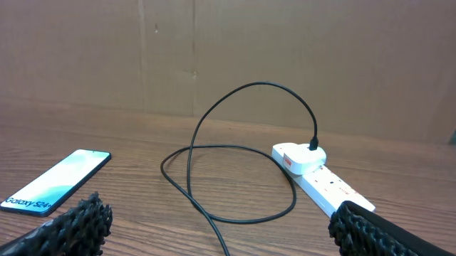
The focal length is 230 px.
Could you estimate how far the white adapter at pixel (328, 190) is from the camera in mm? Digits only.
354
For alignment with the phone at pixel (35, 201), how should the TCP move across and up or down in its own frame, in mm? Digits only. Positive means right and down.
-274, 163
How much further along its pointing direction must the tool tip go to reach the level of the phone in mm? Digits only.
181
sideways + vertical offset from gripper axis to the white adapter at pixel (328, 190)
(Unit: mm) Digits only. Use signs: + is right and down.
157, 165
